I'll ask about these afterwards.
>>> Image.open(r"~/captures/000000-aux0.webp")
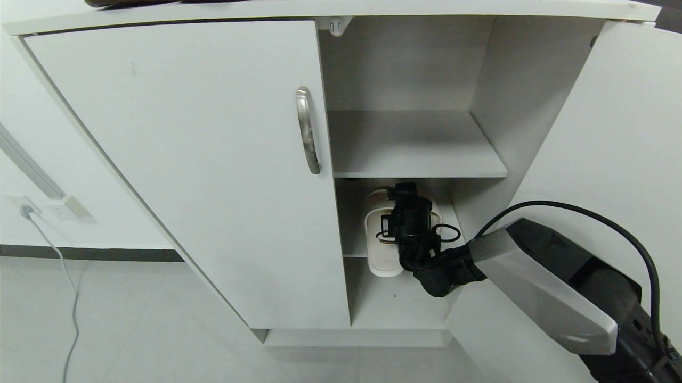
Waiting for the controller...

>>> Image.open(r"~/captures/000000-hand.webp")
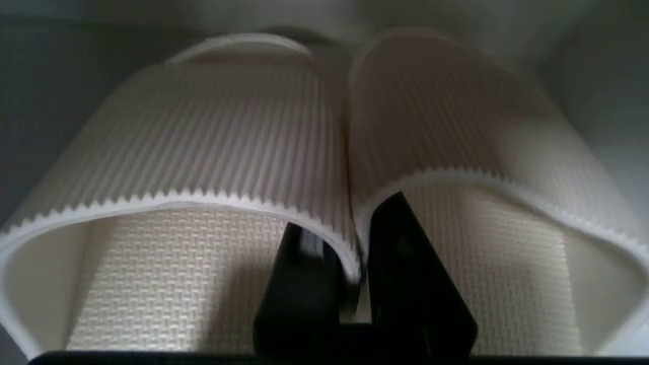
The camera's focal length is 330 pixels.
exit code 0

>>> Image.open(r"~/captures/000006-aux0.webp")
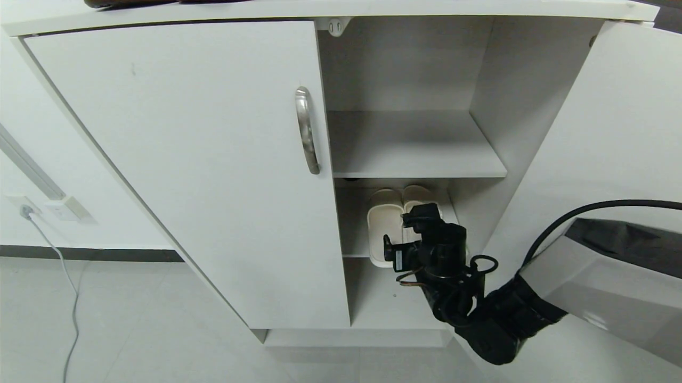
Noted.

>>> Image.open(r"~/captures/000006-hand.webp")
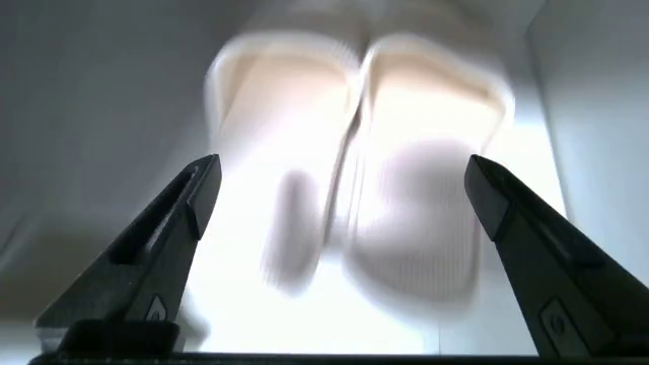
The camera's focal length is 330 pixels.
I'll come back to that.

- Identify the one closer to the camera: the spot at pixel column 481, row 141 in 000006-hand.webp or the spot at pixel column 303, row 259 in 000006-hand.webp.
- For the spot at pixel column 481, row 141 in 000006-hand.webp versus the spot at pixel column 303, row 259 in 000006-hand.webp, closer to the camera is the spot at pixel column 303, row 259 in 000006-hand.webp.
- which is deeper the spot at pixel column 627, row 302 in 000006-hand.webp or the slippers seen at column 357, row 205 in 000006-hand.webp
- Comparing how far the spot at pixel column 627, row 302 in 000006-hand.webp and the slippers seen at column 357, row 205 in 000006-hand.webp are from the camera, the farther is the slippers seen at column 357, row 205 in 000006-hand.webp.
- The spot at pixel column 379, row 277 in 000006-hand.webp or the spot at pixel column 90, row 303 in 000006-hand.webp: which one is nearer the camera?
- Between the spot at pixel column 379, row 277 in 000006-hand.webp and the spot at pixel column 90, row 303 in 000006-hand.webp, the one closer to the camera is the spot at pixel column 90, row 303 in 000006-hand.webp.
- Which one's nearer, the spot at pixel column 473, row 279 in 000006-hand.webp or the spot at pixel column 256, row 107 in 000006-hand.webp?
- Out of the spot at pixel column 473, row 279 in 000006-hand.webp and the spot at pixel column 256, row 107 in 000006-hand.webp, closest to the camera is the spot at pixel column 473, row 279 in 000006-hand.webp.
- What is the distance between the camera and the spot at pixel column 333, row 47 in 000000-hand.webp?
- The camera is separated from the spot at pixel column 333, row 47 in 000000-hand.webp by 19.8 cm.
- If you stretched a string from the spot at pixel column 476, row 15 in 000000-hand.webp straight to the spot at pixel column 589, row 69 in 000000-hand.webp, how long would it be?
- The spot at pixel column 589, row 69 in 000000-hand.webp lies at a distance from the spot at pixel column 476, row 15 in 000000-hand.webp of about 6.3 cm.
